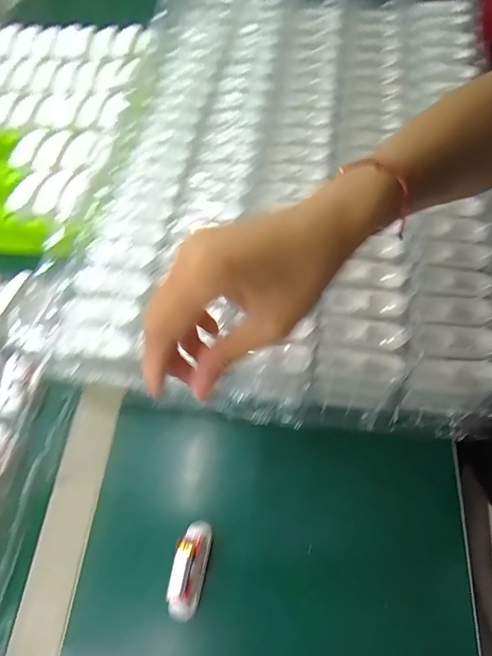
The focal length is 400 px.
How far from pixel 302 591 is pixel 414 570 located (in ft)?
0.291

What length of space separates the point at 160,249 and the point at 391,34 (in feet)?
1.379

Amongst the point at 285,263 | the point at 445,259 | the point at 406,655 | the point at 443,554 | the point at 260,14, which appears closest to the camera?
the point at 285,263

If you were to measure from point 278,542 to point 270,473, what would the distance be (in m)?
0.056

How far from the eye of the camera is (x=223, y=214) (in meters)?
0.410

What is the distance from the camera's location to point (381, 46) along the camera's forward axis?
546 millimetres

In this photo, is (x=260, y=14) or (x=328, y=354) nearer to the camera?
(x=328, y=354)

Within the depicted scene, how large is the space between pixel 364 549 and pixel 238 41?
620mm

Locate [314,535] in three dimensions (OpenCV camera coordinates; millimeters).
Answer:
(56, 168, 297)

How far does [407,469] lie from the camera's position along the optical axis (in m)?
0.311

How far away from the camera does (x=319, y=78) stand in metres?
0.518

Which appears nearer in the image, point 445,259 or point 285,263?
point 285,263

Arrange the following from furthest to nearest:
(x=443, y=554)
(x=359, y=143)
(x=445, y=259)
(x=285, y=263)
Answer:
1. (x=359, y=143)
2. (x=445, y=259)
3. (x=443, y=554)
4. (x=285, y=263)

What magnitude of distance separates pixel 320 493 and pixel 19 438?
270 mm

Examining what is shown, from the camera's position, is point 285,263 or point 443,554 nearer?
point 285,263

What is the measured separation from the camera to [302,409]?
32.3 centimetres

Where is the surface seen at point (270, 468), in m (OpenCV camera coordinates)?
(0.022, 0.121, 0.327)

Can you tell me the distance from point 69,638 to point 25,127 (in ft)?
1.894

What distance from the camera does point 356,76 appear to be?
519 mm

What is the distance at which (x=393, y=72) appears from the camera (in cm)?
51.1

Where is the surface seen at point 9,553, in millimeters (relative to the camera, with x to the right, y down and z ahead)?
(-189, 182, 312)

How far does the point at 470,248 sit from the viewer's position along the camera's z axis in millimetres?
366

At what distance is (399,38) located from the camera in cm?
54.2
